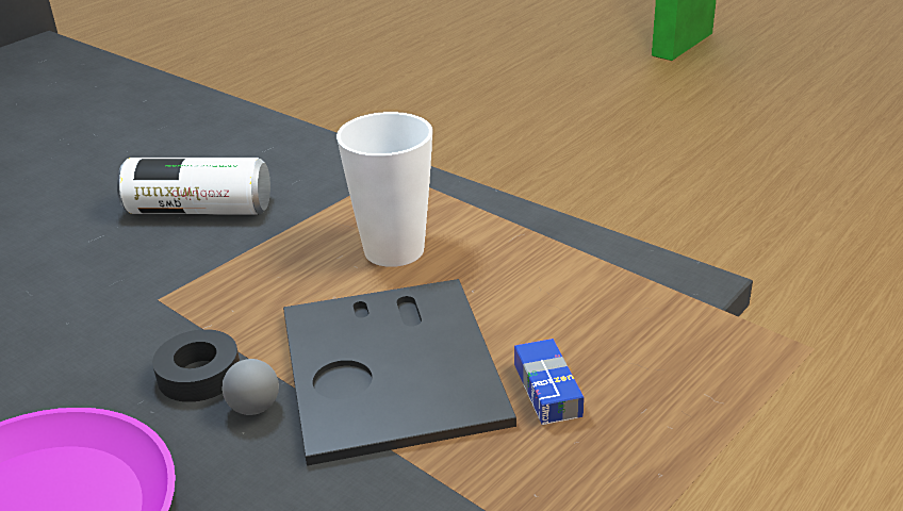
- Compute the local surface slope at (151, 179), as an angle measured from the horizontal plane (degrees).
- 47 deg
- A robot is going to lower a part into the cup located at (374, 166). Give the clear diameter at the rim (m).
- 0.07 meters
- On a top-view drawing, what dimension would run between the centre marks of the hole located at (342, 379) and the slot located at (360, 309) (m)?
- 0.09 meters
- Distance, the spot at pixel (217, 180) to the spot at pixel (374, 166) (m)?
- 0.19 meters
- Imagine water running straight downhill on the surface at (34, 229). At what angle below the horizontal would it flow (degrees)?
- 0 deg
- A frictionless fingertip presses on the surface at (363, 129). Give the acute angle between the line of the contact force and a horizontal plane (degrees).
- 5 deg
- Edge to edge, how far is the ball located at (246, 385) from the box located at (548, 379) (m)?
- 0.17 meters
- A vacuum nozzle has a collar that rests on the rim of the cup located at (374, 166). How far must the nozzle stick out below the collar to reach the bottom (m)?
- 0.11 meters
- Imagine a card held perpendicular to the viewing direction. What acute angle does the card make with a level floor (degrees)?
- 57 deg
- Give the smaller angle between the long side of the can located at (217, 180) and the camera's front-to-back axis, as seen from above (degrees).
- 84 deg
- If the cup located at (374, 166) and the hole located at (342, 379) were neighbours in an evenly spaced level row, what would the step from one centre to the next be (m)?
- 0.19 meters
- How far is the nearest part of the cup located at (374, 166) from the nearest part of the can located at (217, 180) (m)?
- 0.11 meters
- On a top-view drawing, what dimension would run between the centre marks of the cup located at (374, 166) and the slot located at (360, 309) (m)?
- 0.10 meters
